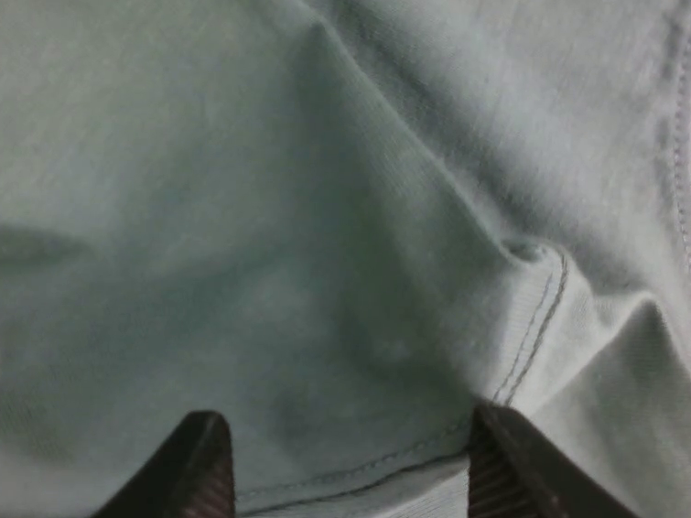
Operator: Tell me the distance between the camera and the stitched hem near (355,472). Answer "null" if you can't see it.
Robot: approx. 14.8 cm
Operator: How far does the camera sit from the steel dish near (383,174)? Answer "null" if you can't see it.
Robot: null
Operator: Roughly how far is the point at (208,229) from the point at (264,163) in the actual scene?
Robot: approx. 1.6 cm
